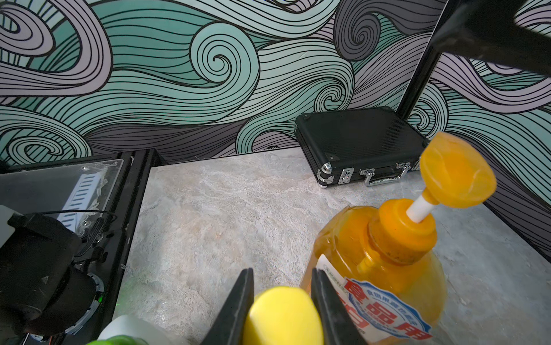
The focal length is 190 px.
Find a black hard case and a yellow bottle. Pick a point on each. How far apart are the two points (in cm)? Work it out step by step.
Black hard case: pixel (362, 139), depth ≈ 46.1 cm
Yellow bottle: pixel (374, 246), depth ≈ 12.4 cm
Difference in the image plane ≈ 17.7 cm
Depth difference = 46.1 − 12.4 = 33.7 cm
Total distance = √(difference in the image plane² + depth difference²) = √(17.7² + 33.7²) = 38.1 cm
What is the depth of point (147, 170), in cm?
43.1
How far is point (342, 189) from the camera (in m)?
0.432
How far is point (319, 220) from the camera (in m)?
0.375
